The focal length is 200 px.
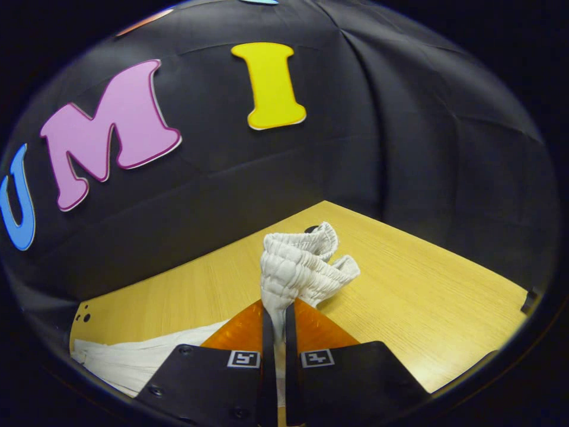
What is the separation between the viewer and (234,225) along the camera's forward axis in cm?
52.3

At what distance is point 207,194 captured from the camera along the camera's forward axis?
0.438m

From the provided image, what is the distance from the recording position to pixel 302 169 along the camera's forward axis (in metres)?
0.551

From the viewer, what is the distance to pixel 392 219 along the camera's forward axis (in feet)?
2.091

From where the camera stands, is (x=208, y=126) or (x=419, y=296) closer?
(x=419, y=296)

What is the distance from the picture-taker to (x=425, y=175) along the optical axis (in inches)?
19.70

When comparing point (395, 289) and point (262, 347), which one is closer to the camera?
point (262, 347)

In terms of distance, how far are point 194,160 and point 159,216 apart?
6.99 inches

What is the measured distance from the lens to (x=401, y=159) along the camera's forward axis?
527 mm

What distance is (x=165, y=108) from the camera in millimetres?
288

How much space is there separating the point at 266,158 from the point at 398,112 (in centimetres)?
46.6

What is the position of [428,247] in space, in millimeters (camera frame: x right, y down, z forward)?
(296, 76, 304)

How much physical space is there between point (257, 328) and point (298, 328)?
0.079 ft

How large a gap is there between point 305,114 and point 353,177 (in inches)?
11.72

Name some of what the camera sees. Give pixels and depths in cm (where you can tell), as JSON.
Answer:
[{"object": "table", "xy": [430, 308]}, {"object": "white cloth", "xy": [145, 359]}, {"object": "ribbed elastic waistband", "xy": [302, 261], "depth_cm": 14.2}]

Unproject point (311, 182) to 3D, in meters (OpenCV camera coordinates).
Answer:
(0.086, -0.110, 0.592)

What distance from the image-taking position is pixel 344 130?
1.822ft

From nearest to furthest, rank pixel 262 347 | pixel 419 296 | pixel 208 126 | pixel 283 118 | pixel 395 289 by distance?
pixel 262 347 → pixel 419 296 → pixel 395 289 → pixel 208 126 → pixel 283 118
